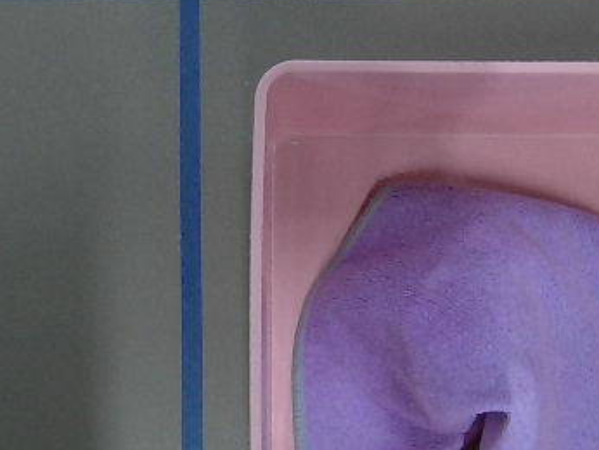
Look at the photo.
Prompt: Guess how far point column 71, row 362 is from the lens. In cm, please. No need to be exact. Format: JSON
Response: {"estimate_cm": 38}

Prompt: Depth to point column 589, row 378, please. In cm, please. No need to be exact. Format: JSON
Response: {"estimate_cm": 38}

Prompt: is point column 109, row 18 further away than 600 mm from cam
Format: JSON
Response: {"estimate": false}

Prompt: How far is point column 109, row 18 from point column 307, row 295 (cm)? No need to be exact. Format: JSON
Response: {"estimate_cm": 17}

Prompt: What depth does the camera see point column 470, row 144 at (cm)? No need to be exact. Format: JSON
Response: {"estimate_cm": 40}

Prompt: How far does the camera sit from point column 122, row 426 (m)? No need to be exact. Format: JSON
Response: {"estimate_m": 0.38}

